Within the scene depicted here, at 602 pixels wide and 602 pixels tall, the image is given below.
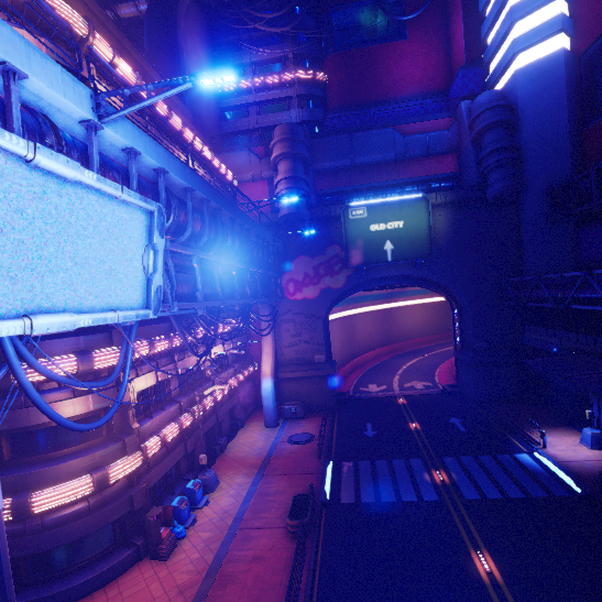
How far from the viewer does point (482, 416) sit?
27.6 meters

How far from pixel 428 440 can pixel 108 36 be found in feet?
104

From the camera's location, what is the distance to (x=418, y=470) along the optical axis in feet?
66.9

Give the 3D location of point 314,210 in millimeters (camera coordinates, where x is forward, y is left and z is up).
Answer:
(31978, -1213, 8025)

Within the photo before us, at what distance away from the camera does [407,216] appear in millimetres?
30884

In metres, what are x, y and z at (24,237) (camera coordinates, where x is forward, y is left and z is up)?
(5.95, 4.54, 1.04)

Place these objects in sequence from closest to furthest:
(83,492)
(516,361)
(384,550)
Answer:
(83,492) → (384,550) → (516,361)

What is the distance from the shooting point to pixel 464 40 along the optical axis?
3600 cm

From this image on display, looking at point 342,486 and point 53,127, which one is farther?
point 342,486

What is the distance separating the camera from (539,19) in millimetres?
28319

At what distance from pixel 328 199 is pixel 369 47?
21258mm

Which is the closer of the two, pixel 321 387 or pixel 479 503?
pixel 479 503

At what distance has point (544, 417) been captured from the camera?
2565 centimetres

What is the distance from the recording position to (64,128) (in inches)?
336

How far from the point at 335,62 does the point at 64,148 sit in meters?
43.8

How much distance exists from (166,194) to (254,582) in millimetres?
14660

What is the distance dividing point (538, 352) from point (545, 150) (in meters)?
16.1

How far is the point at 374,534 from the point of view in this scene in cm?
1533

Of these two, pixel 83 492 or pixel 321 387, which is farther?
pixel 321 387

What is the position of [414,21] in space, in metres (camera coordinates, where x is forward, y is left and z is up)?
(41.21, -12.93, 31.66)

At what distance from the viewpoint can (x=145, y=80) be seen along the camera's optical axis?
2392 cm

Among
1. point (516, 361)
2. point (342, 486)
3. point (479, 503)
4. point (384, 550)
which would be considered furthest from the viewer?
point (516, 361)

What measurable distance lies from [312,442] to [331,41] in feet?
146
